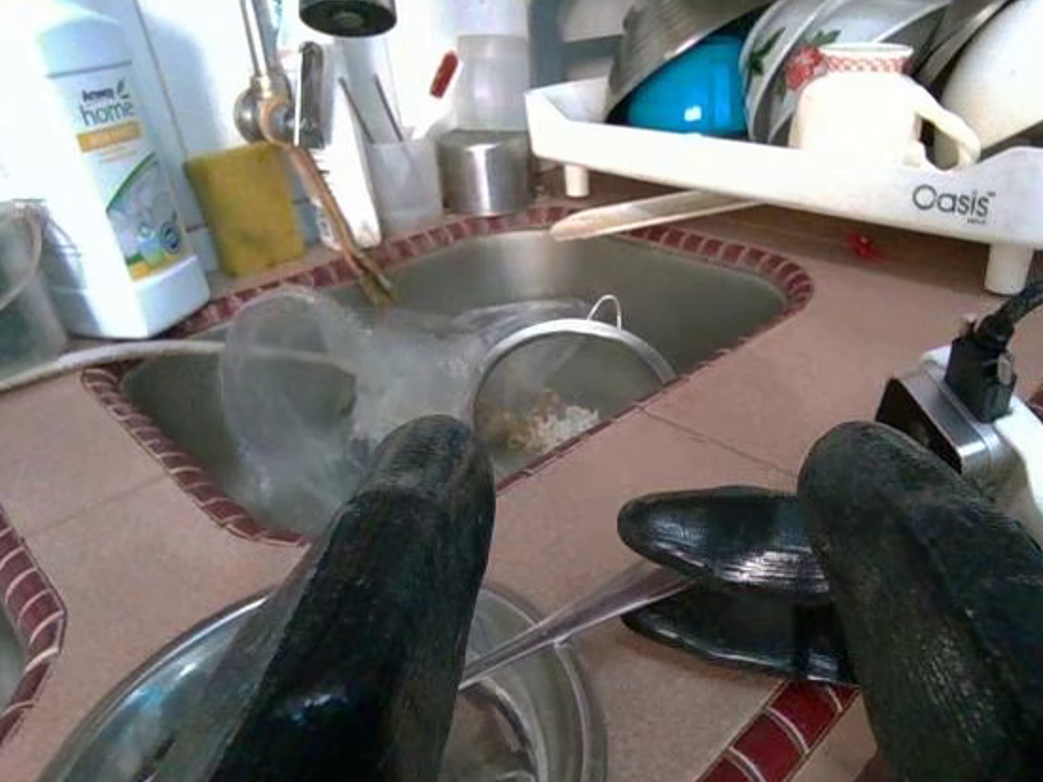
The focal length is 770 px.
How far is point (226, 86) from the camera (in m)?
0.58
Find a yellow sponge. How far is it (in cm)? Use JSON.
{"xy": [239, 184], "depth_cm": 57.6}
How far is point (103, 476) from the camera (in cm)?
36.5
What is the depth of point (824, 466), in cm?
10.2
